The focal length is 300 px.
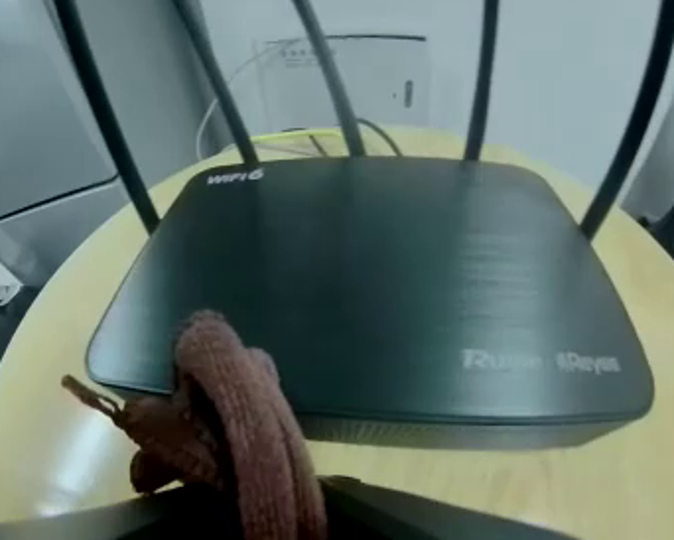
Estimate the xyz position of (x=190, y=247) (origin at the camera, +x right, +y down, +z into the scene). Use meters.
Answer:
(-0.080, -0.015, 0.151)

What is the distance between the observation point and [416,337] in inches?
4.47

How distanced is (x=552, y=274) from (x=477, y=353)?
0.068 metres

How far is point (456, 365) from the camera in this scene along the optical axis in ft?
0.347

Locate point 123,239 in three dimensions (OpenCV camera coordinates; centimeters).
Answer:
(-19.3, -3.5, 23.1)

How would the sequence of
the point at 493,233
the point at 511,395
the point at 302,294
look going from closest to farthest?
the point at 511,395, the point at 302,294, the point at 493,233

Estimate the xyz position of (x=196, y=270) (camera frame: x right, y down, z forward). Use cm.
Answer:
(-7.0, -0.1, 13.9)

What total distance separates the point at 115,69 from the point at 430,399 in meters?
0.648

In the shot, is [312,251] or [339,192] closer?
[312,251]

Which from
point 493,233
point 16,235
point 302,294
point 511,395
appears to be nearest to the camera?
point 511,395

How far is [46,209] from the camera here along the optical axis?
0.403 m

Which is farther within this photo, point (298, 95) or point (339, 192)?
point (298, 95)

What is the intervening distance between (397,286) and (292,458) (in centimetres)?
8.4

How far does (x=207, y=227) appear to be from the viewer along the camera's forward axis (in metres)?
0.162

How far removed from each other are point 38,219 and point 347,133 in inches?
24.26

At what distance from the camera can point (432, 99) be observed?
1.754 ft

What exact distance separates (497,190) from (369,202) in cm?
8.6

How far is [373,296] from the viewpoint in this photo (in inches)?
5.00

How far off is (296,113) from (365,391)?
2.076 feet

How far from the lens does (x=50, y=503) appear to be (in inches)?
3.24

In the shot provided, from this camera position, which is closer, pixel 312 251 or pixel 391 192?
pixel 312 251

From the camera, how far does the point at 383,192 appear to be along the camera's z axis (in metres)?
0.181

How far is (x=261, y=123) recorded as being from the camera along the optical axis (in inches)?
24.84
